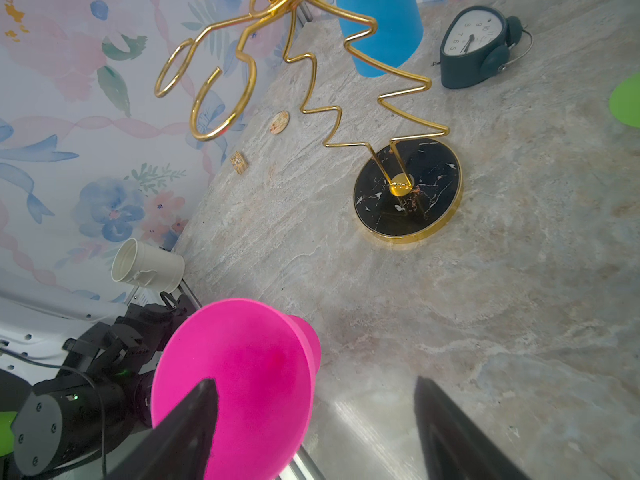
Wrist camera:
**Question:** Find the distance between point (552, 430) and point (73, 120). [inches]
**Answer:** 33.1

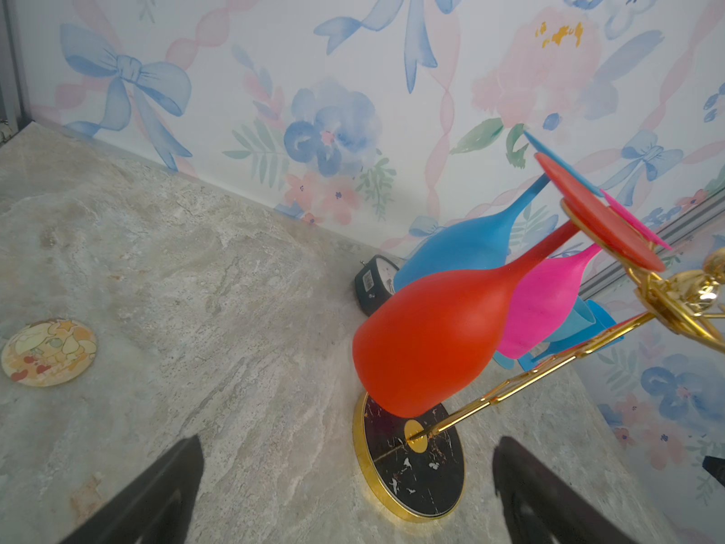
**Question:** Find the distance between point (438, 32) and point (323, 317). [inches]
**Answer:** 15.6

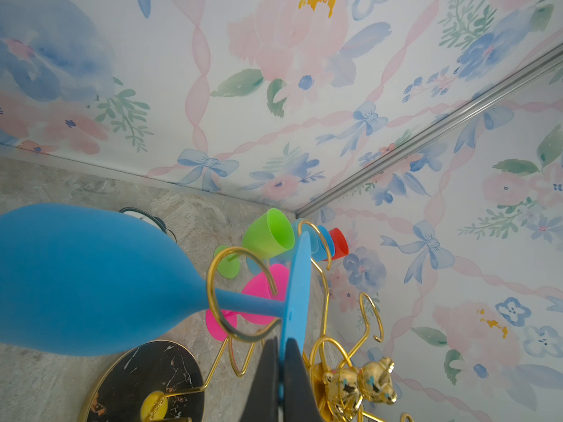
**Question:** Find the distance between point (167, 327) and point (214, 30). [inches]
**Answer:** 13.6

